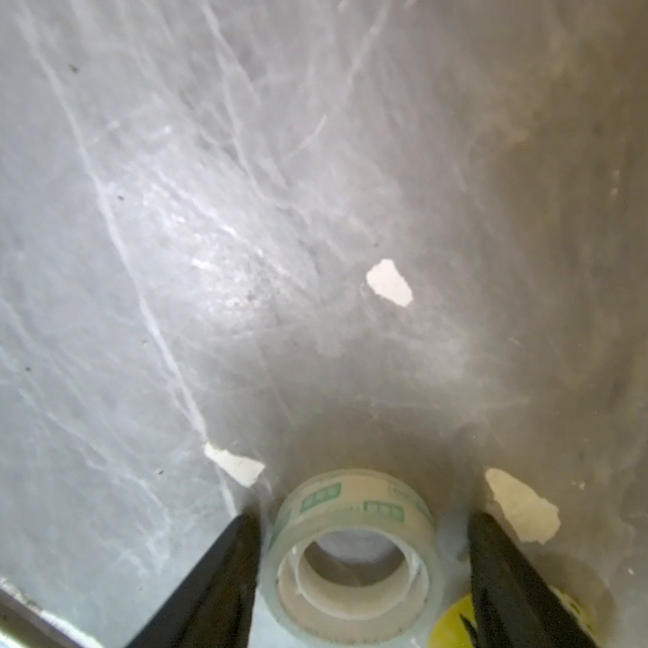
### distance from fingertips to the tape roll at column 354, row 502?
Looks like 1.9 centimeters.

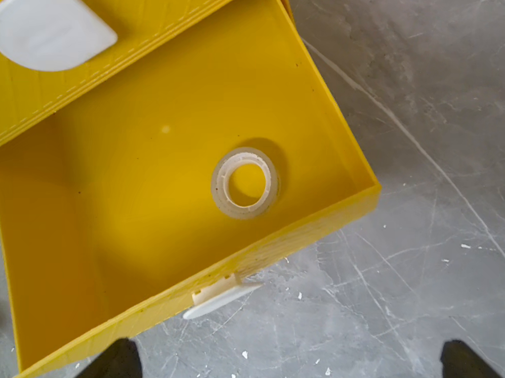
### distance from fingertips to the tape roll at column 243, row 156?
Looks like 12.9 centimeters.

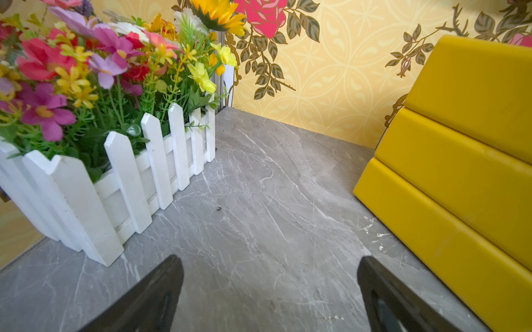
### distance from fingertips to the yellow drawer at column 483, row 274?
Looks like 24.7 centimeters.

